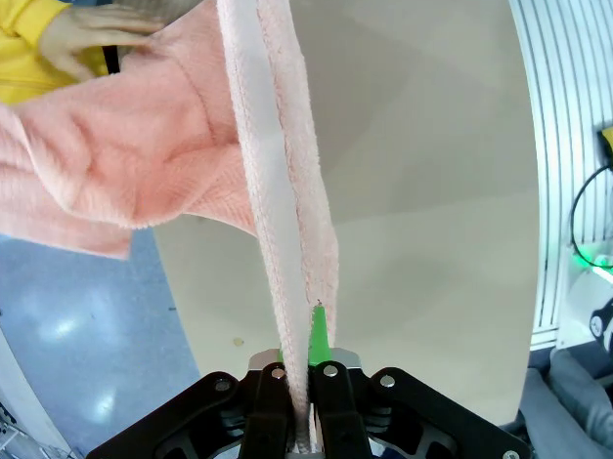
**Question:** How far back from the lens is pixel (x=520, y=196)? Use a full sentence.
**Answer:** Pixel (x=520, y=196) sits 438 millimetres from the camera.

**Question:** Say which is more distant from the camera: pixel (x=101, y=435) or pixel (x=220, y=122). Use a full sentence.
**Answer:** Of pixel (x=101, y=435) and pixel (x=220, y=122), the one sitting further away is pixel (x=101, y=435).

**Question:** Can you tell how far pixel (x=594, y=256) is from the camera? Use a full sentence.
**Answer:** Pixel (x=594, y=256) sits 553 millimetres from the camera.

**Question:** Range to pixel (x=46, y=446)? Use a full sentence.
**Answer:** Along the camera's viewing axis, pixel (x=46, y=446) is 2551 millimetres out.

